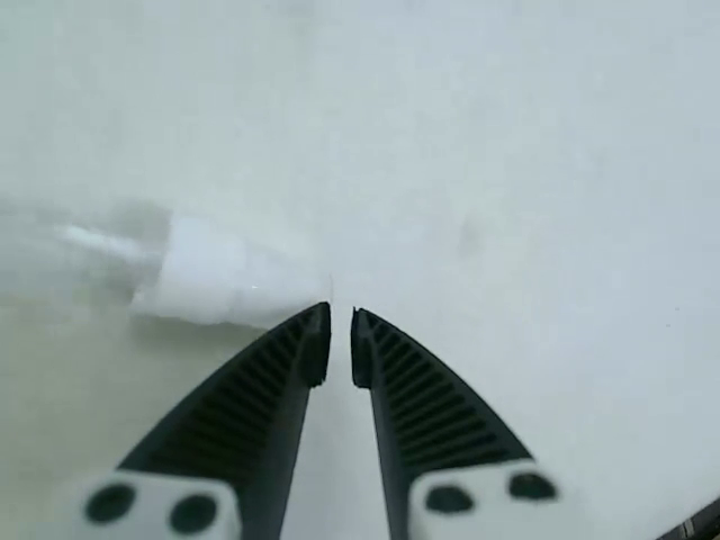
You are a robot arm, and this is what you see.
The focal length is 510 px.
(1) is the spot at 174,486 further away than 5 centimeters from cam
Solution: yes
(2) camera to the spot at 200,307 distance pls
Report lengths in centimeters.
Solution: 14.2 centimeters
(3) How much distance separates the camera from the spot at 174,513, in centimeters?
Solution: 7.4 centimeters
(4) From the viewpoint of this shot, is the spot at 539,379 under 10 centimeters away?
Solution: no
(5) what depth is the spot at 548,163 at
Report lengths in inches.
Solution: 6.6 inches
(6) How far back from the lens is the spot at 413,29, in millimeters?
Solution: 151 millimeters
